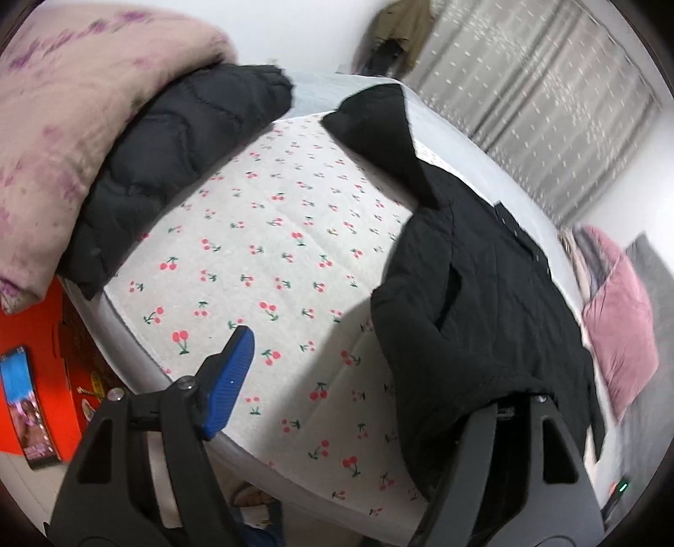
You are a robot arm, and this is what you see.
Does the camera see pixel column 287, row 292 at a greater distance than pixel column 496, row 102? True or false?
false

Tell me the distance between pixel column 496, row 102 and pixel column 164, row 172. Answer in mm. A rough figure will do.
2557

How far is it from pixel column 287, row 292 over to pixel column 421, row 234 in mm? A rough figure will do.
203

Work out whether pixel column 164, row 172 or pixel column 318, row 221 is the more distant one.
pixel column 318, row 221

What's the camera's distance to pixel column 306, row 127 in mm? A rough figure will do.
410

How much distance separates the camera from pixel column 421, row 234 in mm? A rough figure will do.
325

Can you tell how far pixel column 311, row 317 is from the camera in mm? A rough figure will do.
212

